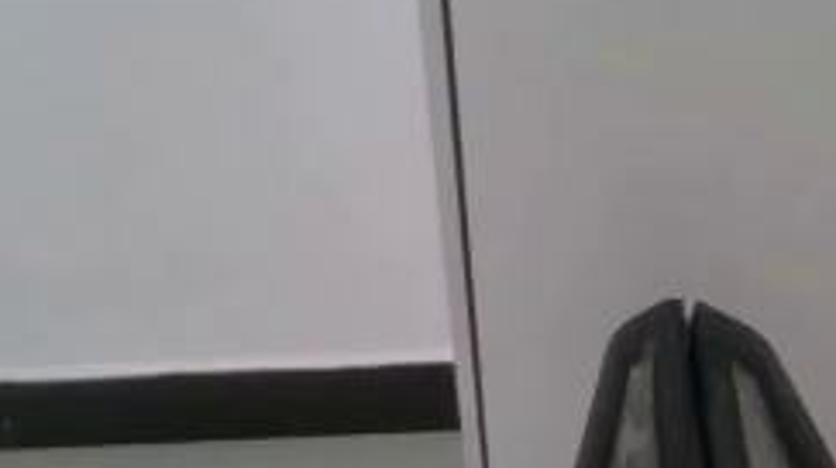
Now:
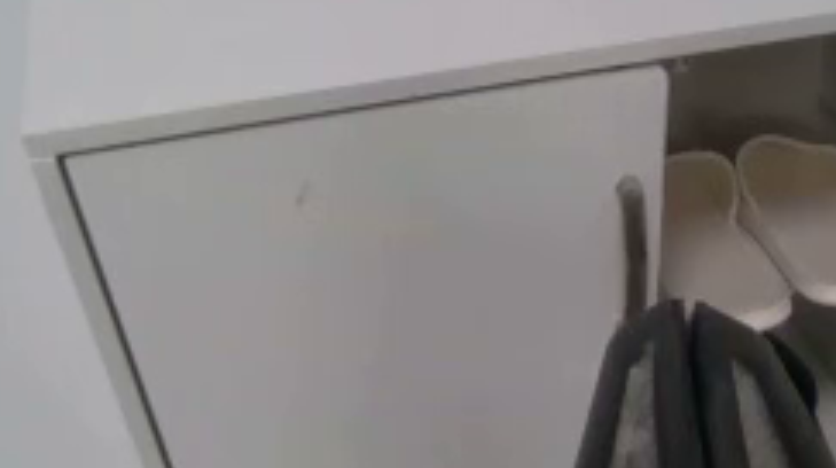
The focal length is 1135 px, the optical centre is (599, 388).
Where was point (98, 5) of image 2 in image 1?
out of view
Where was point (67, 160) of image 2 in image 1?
out of view
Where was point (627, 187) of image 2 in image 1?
out of view
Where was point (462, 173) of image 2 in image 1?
out of view
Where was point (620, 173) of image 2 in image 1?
out of view
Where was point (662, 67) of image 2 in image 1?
out of view
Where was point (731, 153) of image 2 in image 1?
out of view
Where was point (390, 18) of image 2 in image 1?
out of view
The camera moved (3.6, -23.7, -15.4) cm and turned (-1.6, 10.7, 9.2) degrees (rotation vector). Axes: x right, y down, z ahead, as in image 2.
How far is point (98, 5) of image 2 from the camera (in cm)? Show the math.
In image 1: out of view, so can't triangulate
Depth by eye: about 44.4 cm
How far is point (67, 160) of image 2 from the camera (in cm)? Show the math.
In image 1: out of view, so can't triangulate
Depth by eye: about 37.8 cm
